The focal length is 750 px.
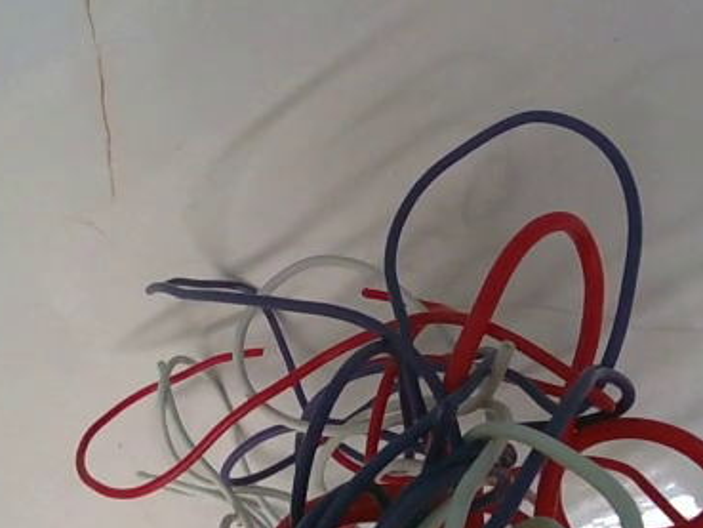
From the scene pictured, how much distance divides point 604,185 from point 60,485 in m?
0.156

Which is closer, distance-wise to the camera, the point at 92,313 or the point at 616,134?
the point at 616,134

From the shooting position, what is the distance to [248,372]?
0.579 feet

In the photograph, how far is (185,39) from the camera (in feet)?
0.559

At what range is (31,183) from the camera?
0.611 ft

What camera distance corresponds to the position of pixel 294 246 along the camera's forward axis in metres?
0.169

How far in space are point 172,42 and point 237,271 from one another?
5.4 cm

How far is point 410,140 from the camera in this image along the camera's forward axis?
0.524ft

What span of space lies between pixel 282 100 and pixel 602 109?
0.216 feet

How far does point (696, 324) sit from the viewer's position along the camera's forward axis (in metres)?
0.149

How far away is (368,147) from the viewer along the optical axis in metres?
0.162

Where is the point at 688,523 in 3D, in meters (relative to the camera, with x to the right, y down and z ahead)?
(0.068, 0.052, 0.150)

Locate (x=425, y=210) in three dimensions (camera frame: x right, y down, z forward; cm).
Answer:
(1.5, -1.1, 16.1)

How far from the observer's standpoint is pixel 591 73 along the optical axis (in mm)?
149

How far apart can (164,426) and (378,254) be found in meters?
0.071

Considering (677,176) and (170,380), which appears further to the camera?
(170,380)

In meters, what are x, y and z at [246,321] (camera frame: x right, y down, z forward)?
(-0.025, 0.014, 0.175)

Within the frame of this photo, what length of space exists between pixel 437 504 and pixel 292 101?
0.109 m

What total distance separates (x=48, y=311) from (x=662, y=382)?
5.76 inches

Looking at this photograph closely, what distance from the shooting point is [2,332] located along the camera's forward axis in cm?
19.5
